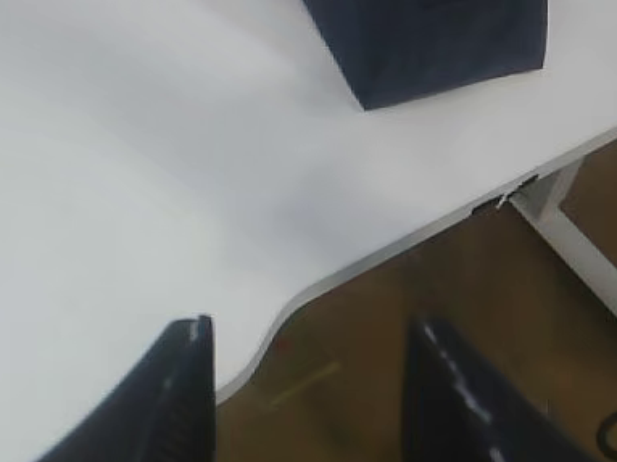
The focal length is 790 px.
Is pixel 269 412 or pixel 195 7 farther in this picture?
pixel 269 412

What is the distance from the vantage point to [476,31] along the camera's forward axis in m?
0.457

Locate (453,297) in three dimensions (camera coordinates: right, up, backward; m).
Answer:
(0.233, -0.105, -1.292)

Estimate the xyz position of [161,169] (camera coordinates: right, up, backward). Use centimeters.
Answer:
(-8.7, 3.6, -46.6)

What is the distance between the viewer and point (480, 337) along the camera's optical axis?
1256 mm

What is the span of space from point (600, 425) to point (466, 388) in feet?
3.875

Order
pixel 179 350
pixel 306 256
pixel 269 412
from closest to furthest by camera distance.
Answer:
1. pixel 179 350
2. pixel 306 256
3. pixel 269 412

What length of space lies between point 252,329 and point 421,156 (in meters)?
0.150

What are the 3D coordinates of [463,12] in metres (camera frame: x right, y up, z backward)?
(0.087, 0.123, -0.440)

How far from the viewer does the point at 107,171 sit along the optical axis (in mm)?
464

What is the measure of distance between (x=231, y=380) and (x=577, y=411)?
3.049 ft

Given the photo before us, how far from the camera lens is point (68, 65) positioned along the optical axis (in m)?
0.509

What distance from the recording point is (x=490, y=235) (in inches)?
53.57

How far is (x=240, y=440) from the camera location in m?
1.156

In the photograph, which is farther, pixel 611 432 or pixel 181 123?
pixel 611 432

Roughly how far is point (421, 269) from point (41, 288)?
0.956m

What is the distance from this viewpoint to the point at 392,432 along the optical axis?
116.9 centimetres

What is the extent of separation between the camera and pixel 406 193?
461 millimetres

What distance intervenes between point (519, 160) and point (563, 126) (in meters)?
0.041

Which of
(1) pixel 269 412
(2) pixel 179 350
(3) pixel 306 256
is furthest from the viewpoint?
(1) pixel 269 412

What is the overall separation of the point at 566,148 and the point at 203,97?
0.740ft

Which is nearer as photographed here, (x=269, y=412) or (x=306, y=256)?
(x=306, y=256)

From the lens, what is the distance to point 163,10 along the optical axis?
541mm
